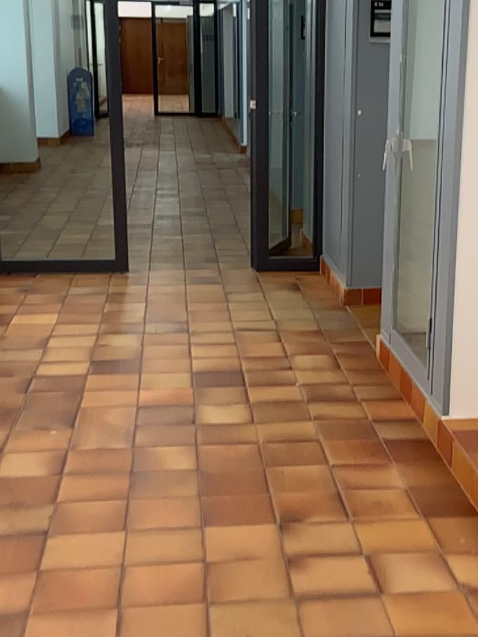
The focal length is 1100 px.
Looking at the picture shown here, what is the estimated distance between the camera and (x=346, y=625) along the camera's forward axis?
2986mm

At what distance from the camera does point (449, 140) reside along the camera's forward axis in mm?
4310

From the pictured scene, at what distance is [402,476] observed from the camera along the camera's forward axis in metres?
4.02

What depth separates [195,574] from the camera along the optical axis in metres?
3.29

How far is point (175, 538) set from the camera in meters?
3.54

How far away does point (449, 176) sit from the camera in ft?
14.1

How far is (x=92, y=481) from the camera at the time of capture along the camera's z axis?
3988 millimetres
